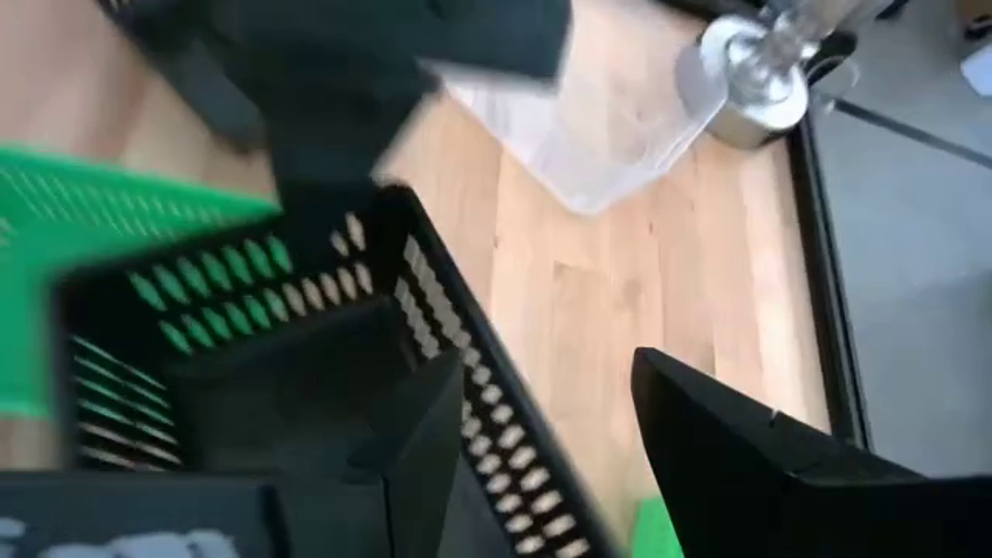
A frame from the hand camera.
Question: What left-right shift would put the TCP in line with the black basket near 166,309? I need it in cm.
Answer: left: 12.4

Question: Quick check: fingertips to the black basket near 166,309, along the approach axis, how far? I need it in cm.
Answer: 6.0

